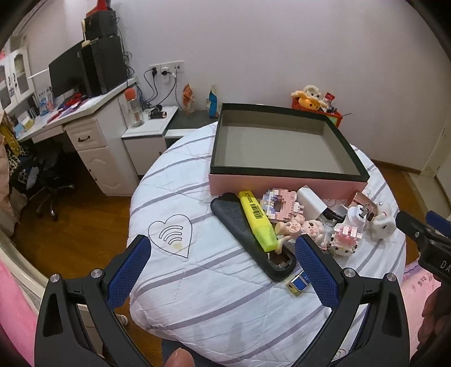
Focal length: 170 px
| the yellow highlighter pen_width | 24 mm. |
| the yellow highlighter pen observed depth | 206 mm. |
